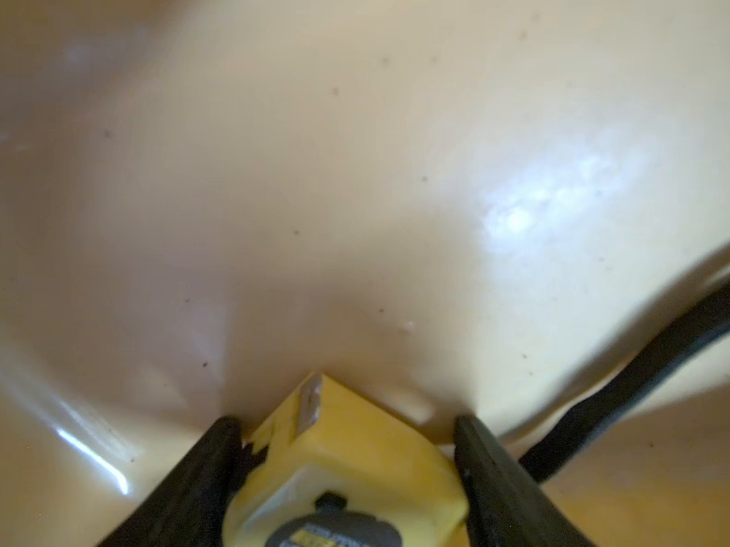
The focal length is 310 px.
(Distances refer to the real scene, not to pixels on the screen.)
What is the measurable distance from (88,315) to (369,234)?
0.229 feet

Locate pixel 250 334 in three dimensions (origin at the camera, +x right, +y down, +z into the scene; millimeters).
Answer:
(-29, 14, 75)

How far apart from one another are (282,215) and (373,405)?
0.054 meters

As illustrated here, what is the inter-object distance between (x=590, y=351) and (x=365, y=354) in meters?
0.058

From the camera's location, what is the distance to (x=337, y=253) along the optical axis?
0.065 m

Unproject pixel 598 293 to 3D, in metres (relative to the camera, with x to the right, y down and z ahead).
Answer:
(0.052, 0.004, 0.073)

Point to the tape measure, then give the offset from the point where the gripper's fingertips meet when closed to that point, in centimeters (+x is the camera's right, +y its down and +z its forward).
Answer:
(352, 469), offset (0.5, -1.1, -3.2)

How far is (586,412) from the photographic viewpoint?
3.69 inches

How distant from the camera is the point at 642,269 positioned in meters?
0.069

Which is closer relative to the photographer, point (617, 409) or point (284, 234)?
point (284, 234)

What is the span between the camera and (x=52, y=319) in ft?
0.225

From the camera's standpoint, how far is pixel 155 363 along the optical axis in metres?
0.078

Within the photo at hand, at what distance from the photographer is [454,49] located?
0.047 metres

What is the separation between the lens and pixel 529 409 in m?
0.095

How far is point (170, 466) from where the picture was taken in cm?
10.1

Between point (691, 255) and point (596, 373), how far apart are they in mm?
36

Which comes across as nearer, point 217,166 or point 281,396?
point 217,166
